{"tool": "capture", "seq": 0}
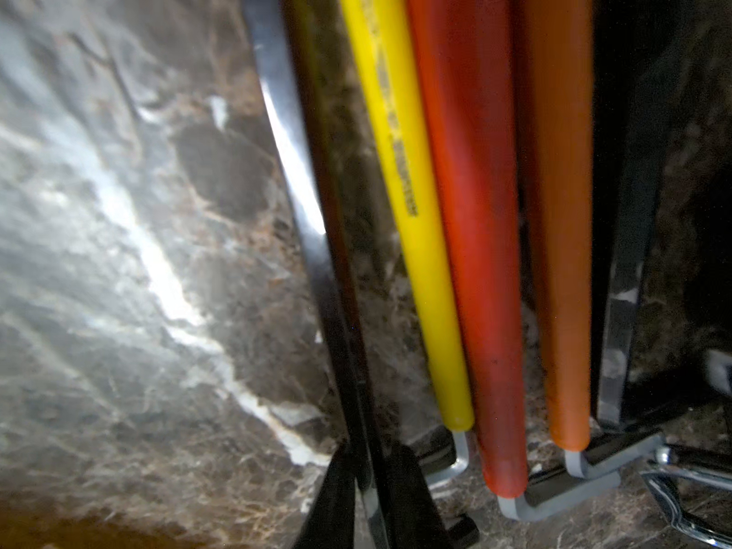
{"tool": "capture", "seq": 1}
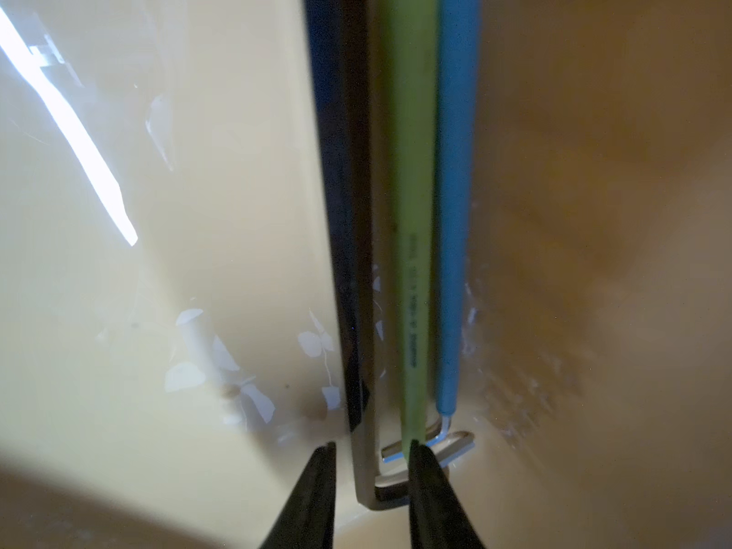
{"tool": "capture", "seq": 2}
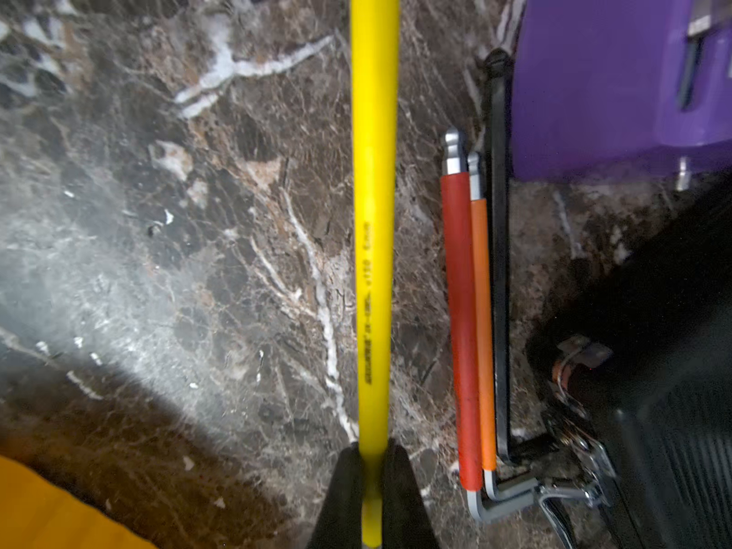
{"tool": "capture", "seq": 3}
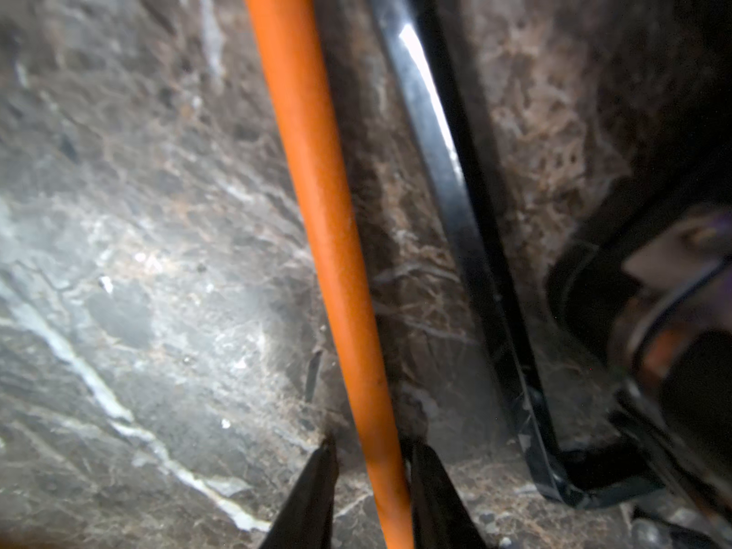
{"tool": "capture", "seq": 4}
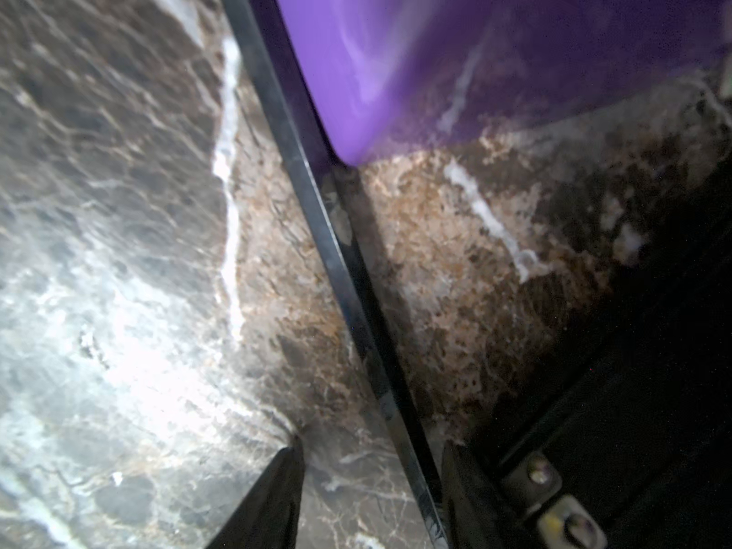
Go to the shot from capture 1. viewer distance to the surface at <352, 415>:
9.4 centimetres
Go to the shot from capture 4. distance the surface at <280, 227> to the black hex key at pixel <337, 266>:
1.8 centimetres
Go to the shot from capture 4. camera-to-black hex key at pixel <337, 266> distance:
8.1 centimetres
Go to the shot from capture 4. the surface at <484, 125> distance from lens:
7.8 centimetres
